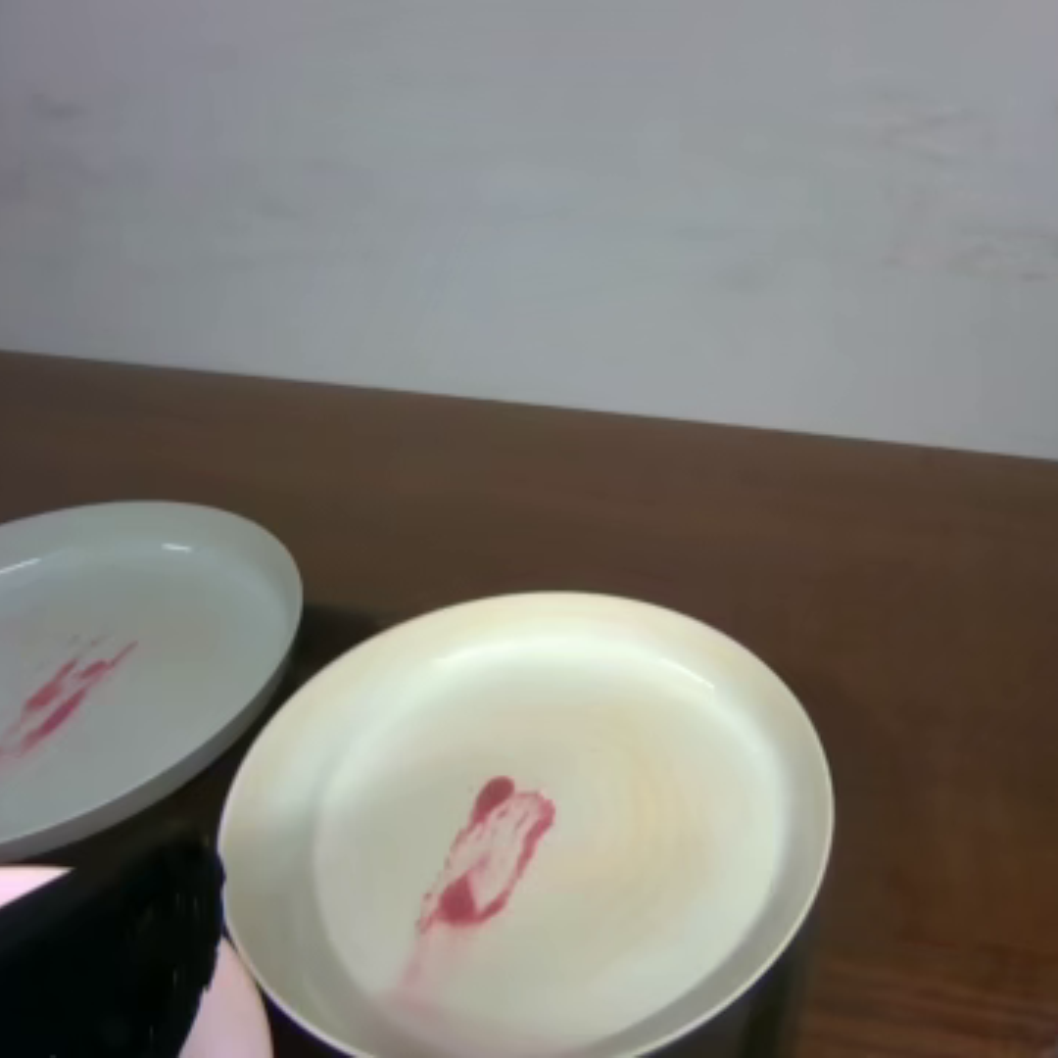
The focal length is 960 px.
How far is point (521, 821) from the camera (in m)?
0.311
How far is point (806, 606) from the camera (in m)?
0.450
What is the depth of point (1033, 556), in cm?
49.6
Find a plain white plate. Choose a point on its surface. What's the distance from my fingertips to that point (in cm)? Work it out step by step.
Where the fingertips would meet: at (668, 875), depth ~ 9.5 cm
Plain white plate: at (533, 812), depth ~ 31.3 cm
Ahead = object depth - fingertip depth = 31.3 - 9.5 = 21.8 cm
Right of the fingertips ~ -4.5 cm
Down from the fingertips ~ 6.0 cm
Straight-line distance = sqrt(ahead**2 + right**2 + down**2) = sqrt(21.8**2 + (-4.5)**2 + 6.0**2) = 23.1 cm
